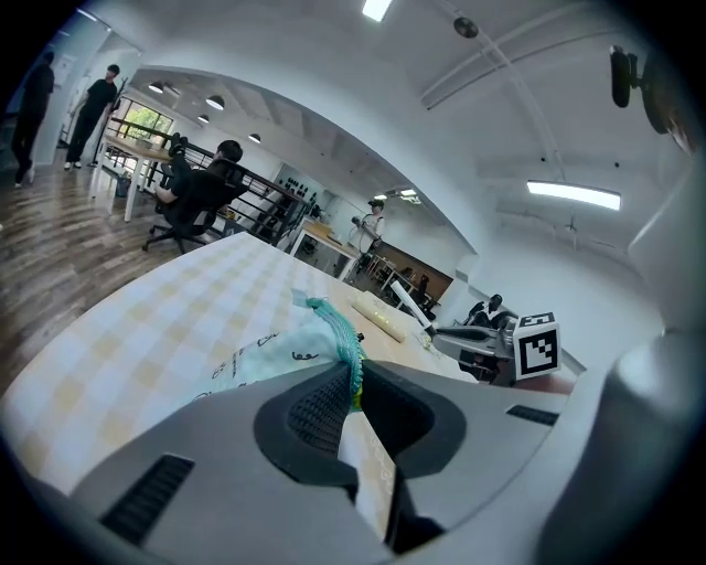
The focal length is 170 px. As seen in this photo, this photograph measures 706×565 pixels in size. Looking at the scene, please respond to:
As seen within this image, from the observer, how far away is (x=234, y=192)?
3.524 ft

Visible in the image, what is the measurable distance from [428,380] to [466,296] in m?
3.950

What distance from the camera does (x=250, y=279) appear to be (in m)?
0.376

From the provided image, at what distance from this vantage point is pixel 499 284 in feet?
8.723

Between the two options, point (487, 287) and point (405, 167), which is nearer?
point (405, 167)

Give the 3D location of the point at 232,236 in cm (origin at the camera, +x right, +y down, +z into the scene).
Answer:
(-42.6, -15.8, 50.8)

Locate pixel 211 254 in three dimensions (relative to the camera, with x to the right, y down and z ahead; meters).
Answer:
(-0.360, -0.069, 0.350)

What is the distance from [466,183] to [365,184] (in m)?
3.138

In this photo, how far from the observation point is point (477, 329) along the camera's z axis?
0.827 ft

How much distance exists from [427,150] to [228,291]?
3.228 m

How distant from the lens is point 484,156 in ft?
6.929

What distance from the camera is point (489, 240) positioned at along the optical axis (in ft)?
10.163

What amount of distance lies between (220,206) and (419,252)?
4.749 metres

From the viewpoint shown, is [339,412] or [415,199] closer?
[339,412]

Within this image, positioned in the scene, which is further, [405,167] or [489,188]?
[489,188]

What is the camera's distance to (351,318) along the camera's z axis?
1.677 feet

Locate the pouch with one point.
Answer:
(270,353)

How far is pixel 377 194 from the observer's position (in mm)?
5022
